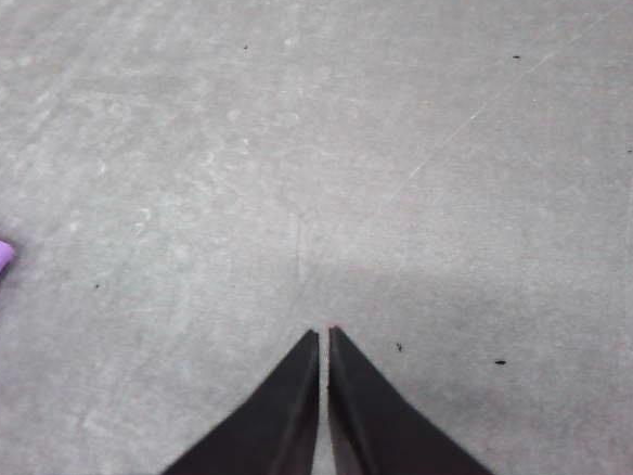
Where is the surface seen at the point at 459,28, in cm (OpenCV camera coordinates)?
(11.9, -17.5, 40.8)

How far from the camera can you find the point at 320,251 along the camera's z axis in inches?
12.29

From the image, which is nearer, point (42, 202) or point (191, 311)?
point (191, 311)

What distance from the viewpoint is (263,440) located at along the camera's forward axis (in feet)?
0.250

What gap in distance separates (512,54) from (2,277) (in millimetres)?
405

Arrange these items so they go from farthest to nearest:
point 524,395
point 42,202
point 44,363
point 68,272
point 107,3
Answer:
point 107,3 → point 42,202 → point 68,272 → point 44,363 → point 524,395

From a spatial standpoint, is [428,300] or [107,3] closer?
[428,300]

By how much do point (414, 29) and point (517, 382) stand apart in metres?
0.299

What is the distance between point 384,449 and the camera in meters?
0.073

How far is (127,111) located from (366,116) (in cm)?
19.8

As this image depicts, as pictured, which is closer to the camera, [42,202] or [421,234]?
[421,234]

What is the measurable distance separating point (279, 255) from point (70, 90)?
263 millimetres

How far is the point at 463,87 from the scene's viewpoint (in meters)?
0.372

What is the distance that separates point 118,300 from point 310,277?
12.2 centimetres

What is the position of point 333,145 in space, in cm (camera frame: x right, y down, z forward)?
(1.2, -6.7, 35.8)

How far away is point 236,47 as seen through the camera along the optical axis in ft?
1.419

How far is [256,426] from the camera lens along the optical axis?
8.0 cm

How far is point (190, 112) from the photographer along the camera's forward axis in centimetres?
39.6

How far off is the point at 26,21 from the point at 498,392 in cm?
54.9

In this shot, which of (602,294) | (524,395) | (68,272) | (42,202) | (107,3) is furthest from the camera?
(107,3)

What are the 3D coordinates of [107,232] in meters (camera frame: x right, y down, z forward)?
(-0.144, -0.003, 0.341)

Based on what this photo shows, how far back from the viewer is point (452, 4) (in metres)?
0.426

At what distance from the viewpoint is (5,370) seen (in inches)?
11.66
